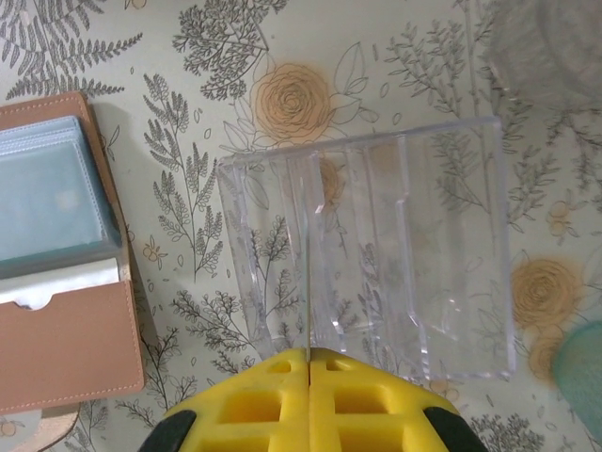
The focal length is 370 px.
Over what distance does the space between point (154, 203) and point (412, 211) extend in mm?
139

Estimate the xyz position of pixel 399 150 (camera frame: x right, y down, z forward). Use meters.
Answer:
(0.050, -0.040, 0.192)

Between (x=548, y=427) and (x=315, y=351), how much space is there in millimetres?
218

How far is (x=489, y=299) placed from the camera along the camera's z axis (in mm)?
206

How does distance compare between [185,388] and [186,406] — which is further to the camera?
[185,388]

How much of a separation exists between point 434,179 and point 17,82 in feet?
0.731

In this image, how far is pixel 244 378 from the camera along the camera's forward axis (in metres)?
0.074

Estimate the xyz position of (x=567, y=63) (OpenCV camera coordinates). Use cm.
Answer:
(9.7, -6.0, 13.4)

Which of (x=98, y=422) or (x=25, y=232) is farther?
(x=98, y=422)

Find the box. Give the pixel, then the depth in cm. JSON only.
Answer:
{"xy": [423, 245], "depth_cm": 20.0}

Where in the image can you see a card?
(308, 293)

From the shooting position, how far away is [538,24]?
0.441 ft

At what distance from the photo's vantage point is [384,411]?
0.230ft

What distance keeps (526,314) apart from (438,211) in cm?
8.1

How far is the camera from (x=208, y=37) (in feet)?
0.602

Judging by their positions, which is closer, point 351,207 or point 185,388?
point 351,207

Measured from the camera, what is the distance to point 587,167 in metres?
0.192

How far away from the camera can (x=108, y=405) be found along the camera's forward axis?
0.220 meters

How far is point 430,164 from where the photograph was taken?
193 millimetres
